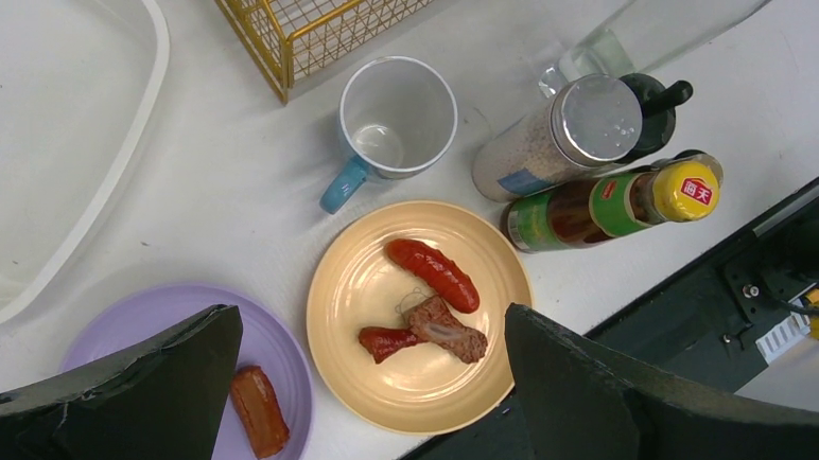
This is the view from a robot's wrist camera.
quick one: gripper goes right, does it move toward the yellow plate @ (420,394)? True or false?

true

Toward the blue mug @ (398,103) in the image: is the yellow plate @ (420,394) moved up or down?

up

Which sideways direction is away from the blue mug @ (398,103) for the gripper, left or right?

left

